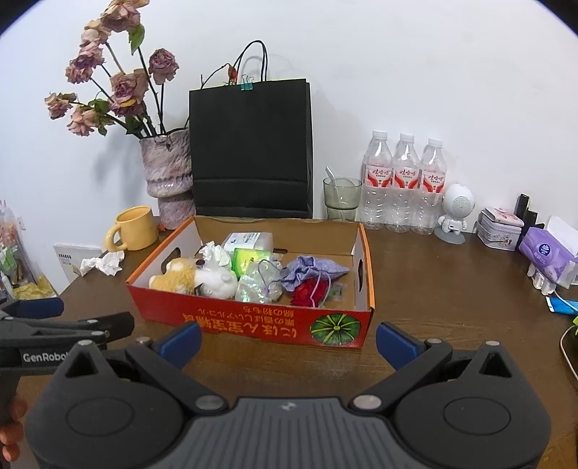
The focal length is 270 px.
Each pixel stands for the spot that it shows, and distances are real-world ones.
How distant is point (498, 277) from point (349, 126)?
0.46 m

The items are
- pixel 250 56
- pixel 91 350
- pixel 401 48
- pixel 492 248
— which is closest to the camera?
pixel 91 350

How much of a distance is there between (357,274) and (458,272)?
222 mm

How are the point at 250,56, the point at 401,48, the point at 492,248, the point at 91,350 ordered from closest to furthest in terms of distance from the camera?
the point at 91,350, the point at 401,48, the point at 250,56, the point at 492,248

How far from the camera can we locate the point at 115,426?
39mm

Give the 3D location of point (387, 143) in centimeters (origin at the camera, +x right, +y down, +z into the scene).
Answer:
(21.6, -26.0, 53.3)

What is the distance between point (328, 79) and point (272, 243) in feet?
1.24

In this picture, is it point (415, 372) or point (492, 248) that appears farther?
point (492, 248)

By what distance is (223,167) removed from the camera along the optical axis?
520mm

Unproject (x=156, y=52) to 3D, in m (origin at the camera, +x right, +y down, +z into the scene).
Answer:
(-0.249, -0.386, 0.341)

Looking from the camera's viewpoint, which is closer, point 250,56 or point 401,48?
point 401,48

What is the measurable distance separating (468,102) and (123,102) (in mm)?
725

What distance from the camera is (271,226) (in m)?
0.49

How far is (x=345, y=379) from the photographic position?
0.936ft

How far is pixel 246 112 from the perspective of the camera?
458 millimetres

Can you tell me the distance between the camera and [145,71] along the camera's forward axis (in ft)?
1.17

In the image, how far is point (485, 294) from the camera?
391mm

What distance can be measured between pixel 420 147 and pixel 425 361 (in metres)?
0.59

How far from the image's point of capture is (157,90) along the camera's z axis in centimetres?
53.3

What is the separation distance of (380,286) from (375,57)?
1.564ft

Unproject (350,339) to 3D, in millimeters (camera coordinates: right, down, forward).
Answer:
(72, 96, 309)

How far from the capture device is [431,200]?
533mm

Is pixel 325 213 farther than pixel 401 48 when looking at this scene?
Yes
